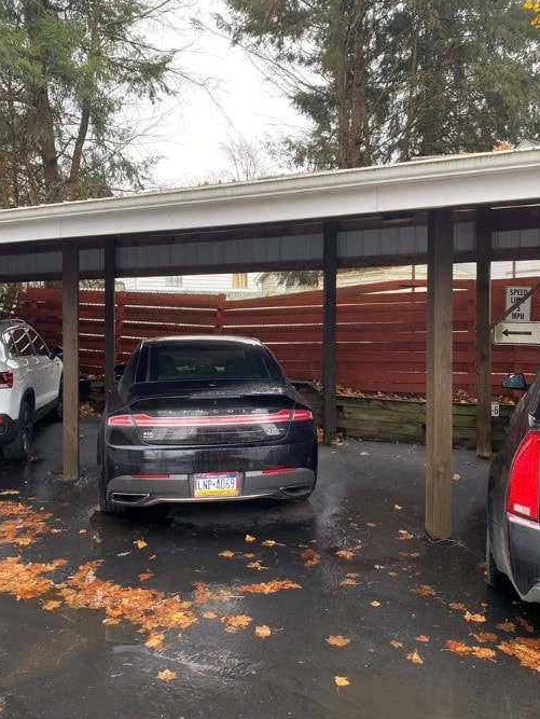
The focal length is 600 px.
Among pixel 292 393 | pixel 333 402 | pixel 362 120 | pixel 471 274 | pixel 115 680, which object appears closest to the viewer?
pixel 115 680

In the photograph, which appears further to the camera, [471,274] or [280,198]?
[471,274]

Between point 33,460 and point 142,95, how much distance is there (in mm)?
9515

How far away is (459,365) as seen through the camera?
830 cm

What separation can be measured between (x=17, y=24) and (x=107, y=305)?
21.9 ft

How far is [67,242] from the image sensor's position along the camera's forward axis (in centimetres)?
608

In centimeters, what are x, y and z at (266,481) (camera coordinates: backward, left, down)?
(-446, 2, 89)

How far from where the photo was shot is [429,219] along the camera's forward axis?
4430 millimetres

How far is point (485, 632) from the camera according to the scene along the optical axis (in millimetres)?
3322

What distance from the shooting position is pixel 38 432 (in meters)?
8.68

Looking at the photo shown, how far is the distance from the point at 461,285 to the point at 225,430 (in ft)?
17.6

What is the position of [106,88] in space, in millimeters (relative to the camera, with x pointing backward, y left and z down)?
(-12878, 3553, -5868)

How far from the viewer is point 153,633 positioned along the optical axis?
3.28 m

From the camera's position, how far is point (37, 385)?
25.1 ft

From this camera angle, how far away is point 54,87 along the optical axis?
40.6ft

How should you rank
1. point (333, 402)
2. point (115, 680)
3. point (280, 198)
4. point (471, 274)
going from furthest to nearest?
point (471, 274) → point (333, 402) → point (280, 198) → point (115, 680)

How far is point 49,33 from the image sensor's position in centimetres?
1140

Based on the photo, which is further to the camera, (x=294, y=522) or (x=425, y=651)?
(x=294, y=522)

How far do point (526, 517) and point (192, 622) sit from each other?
1859 millimetres

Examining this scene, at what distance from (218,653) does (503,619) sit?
1.62 metres

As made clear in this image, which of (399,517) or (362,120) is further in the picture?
(362,120)

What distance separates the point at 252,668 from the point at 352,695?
50cm

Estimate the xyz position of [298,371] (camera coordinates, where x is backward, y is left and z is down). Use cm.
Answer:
(-975, -45, 19)
